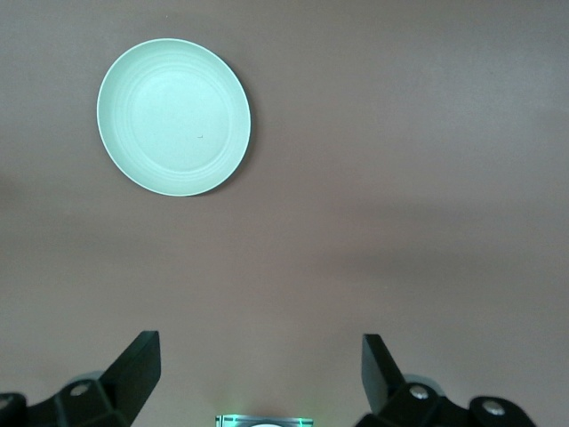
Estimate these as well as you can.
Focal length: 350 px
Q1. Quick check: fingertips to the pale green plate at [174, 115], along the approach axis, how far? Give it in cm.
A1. 38.3

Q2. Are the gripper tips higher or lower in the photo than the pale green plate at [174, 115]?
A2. lower

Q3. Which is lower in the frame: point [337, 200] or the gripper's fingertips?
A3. the gripper's fingertips

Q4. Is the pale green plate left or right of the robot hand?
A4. left

